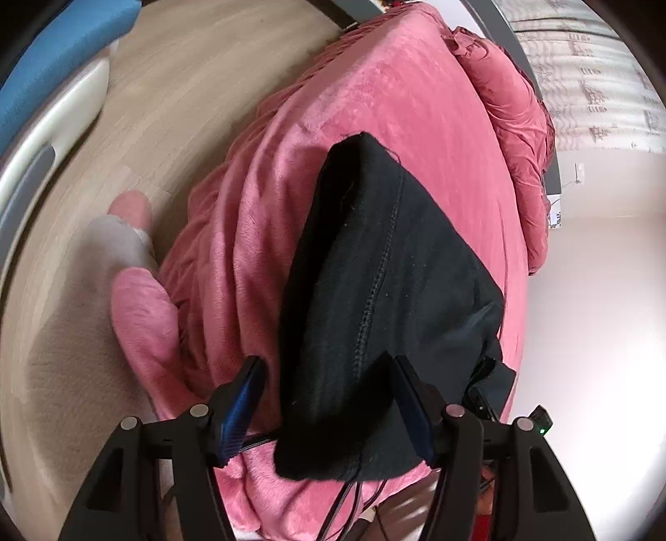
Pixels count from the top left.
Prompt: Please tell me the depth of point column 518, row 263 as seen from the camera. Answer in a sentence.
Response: It's 0.861 m away.

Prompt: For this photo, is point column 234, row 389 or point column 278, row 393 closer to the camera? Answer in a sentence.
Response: That's point column 234, row 389.

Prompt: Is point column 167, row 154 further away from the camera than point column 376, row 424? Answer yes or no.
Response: Yes

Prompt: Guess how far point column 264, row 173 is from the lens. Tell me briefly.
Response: Estimated at 0.160 m.

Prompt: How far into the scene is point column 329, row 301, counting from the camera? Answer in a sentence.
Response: The depth is 0.111 m.

